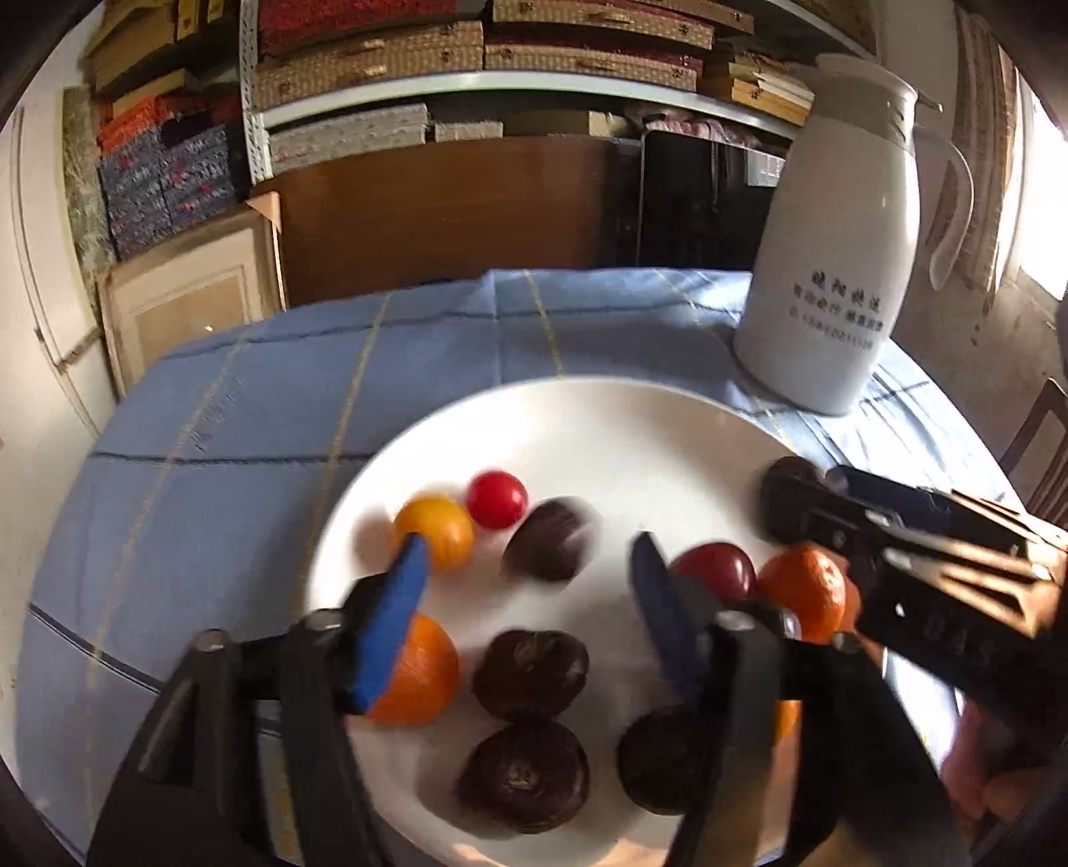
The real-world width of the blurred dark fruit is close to 3 cm.
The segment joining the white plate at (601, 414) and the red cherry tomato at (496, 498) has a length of 9 cm.
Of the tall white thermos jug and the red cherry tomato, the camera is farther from the tall white thermos jug.
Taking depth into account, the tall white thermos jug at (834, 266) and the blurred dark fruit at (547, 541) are 27 cm apart.
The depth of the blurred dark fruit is 15 cm.
